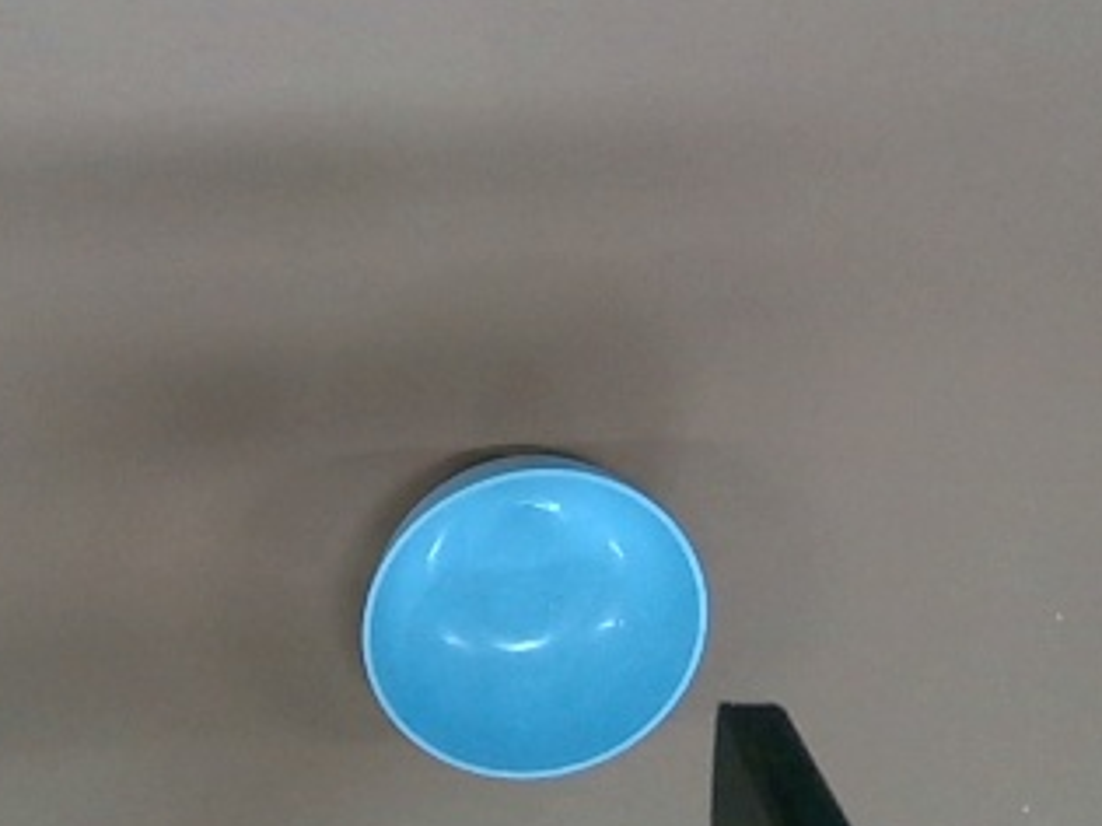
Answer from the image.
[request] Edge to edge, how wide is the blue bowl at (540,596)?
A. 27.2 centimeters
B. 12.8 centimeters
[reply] B. 12.8 centimeters
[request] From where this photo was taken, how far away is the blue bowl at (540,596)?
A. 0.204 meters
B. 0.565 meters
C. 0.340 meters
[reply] B. 0.565 meters
